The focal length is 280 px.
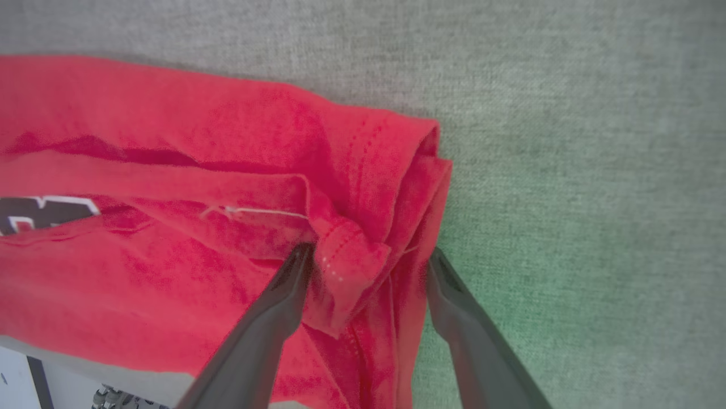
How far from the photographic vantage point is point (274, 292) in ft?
0.25

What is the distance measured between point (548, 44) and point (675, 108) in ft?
0.13

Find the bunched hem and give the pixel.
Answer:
[351, 261]

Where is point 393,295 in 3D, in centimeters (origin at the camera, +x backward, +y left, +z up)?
(-9.3, -1.0, -3.1)

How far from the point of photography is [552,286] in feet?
0.29

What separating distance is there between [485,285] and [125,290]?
14.4 centimetres

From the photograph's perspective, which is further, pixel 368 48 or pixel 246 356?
pixel 368 48

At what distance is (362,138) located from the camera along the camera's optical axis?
80 millimetres

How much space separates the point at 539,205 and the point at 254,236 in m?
0.09

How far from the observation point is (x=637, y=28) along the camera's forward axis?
2.77 inches

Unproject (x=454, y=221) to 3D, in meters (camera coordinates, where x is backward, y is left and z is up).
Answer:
(-0.090, -0.029, -0.006)

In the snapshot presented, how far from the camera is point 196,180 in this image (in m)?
0.10

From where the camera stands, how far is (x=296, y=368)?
12.0 centimetres

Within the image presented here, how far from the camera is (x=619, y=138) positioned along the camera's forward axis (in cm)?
7.6

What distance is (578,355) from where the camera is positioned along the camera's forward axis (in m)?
0.09

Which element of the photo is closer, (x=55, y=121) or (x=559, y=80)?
(x=559, y=80)
